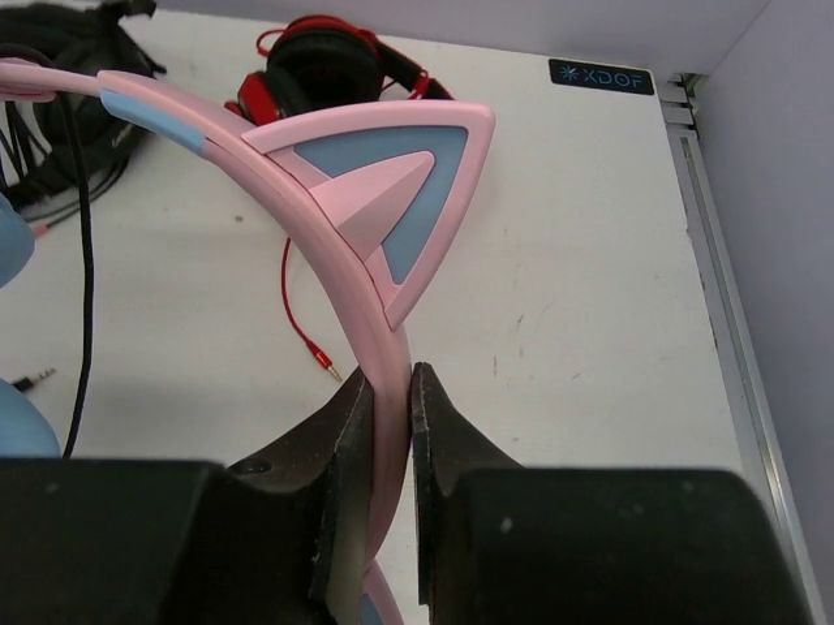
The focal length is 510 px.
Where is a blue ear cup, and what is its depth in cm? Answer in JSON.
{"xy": [16, 235], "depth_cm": 15.0}
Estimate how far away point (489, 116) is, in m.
0.10
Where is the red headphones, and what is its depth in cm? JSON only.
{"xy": [326, 64], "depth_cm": 37.4}
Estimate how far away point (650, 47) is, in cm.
50.7
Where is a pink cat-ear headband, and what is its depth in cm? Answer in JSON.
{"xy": [366, 182], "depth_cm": 10.7}
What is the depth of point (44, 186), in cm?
35.6
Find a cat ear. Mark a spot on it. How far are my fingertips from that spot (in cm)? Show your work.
Where the fingertips would meet: pixel (395, 377), depth ≈ 14.9 cm
Cat ear: pixel (388, 169), depth ≈ 10.6 cm
Forward = object depth - fingertip depth = 10.6 - 14.9 = -4.3 cm
Right of the fingertips ≈ 0.0 cm
Down from the fingertips ≈ -4.8 cm
Straight-line distance = √(forward² + right² + down²) = √((-4.3)² + 0.0² + (-4.8)²) = 6.4 cm
